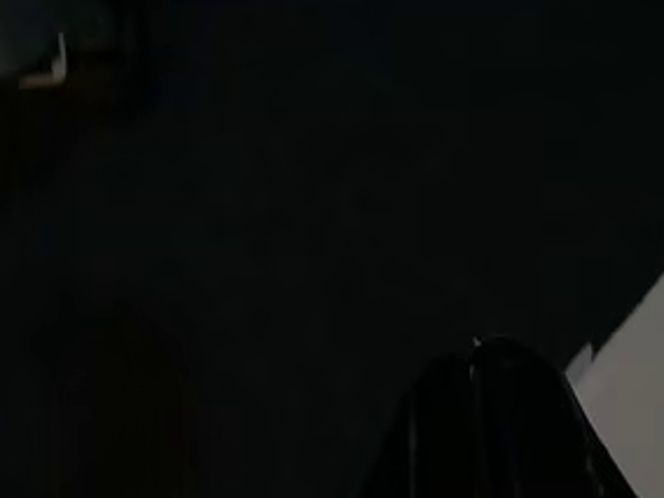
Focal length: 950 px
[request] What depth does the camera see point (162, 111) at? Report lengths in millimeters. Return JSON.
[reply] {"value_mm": 630}
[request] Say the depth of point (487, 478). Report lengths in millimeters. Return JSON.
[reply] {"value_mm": 81}
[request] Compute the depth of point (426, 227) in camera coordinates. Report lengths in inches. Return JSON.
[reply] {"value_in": 25.7}
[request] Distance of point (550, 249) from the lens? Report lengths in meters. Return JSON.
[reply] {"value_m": 0.659}
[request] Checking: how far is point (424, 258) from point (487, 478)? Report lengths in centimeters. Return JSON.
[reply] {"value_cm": 58.1}
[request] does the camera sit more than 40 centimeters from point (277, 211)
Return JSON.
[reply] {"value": true}
